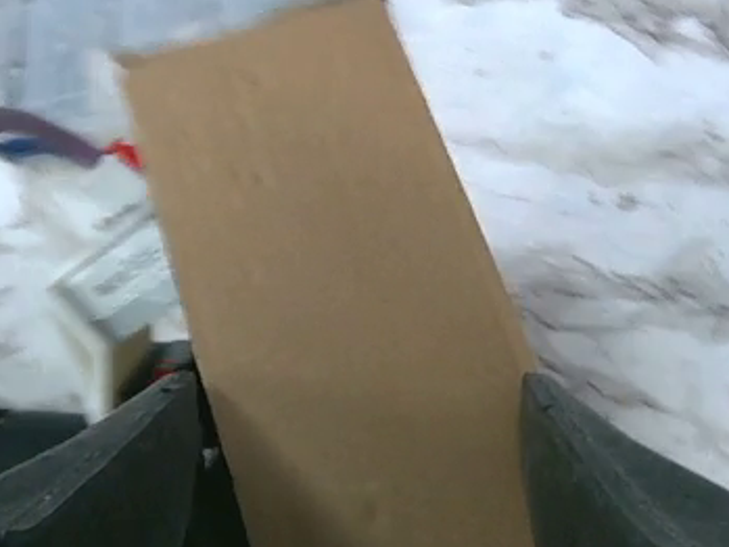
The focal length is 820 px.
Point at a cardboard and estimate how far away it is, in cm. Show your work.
Position in the image: (360, 337)
Edges: (229, 451), (531, 361)
Size in the image = sqrt((531 - 229)^2 + (451 - 361)^2) = 315 px
Physical size: about 5.9 cm
Distance from the camera = focal length * physical size / size in the image = 820 * 5.9 / 315 = 15.4 cm
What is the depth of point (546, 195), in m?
0.345
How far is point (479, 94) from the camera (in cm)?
36.2
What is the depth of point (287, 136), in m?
0.161
